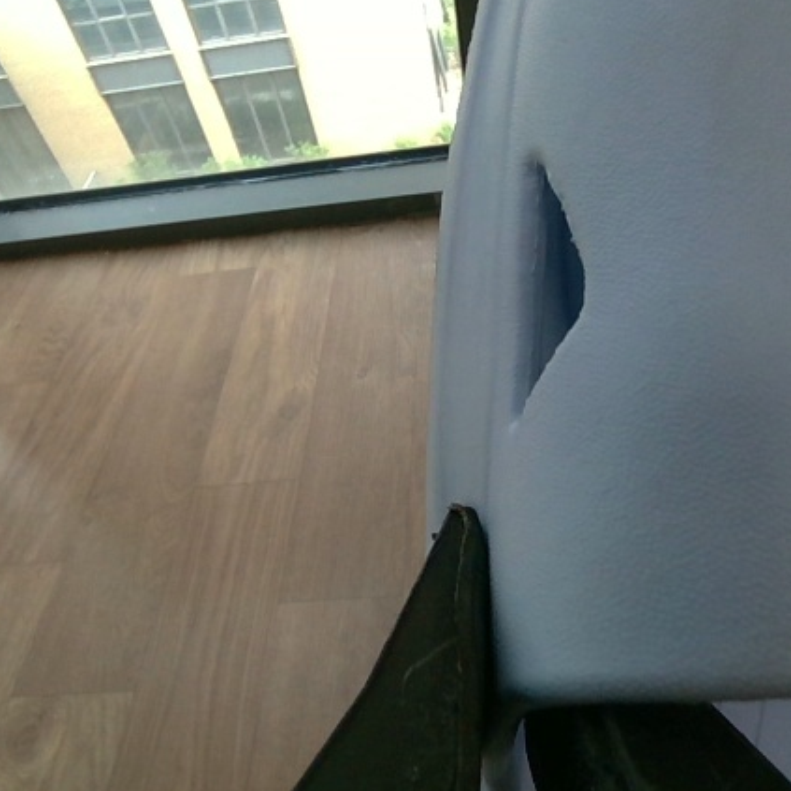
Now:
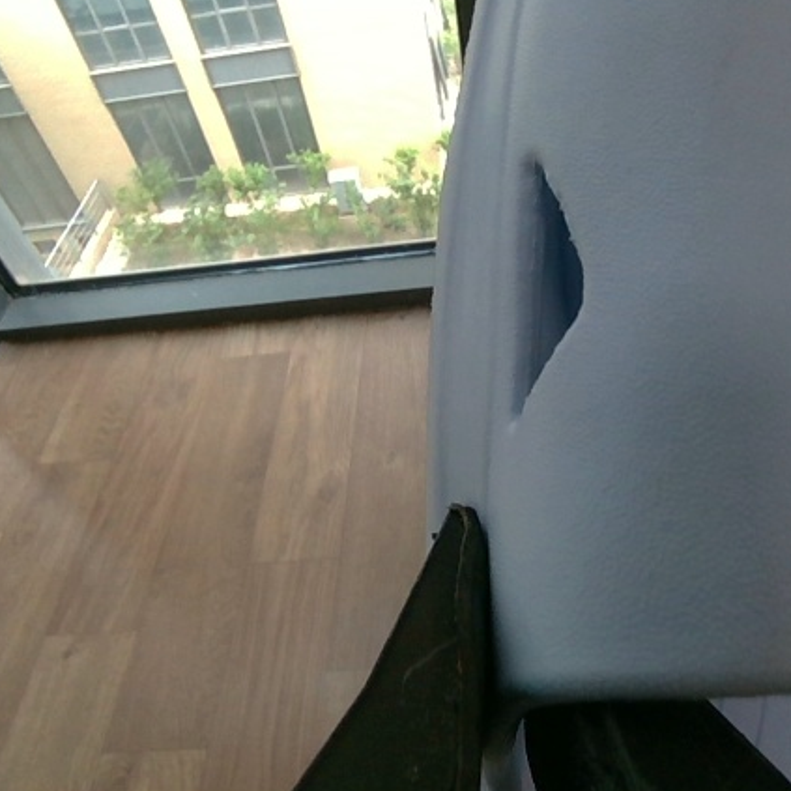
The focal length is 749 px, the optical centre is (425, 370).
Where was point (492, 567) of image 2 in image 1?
on the gripper
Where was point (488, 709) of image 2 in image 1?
on the gripper
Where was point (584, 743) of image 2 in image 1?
on the gripper
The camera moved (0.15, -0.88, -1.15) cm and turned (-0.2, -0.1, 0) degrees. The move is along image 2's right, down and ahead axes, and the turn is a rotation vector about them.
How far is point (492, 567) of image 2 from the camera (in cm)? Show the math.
Same point in image 1: it moves with the camera, so can't triangulate
Depth by eye ≈ 8.2 cm
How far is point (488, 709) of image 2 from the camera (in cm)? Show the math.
Same point in image 1: it moves with the camera, so can't triangulate
Depth by eye ≈ 6.9 cm
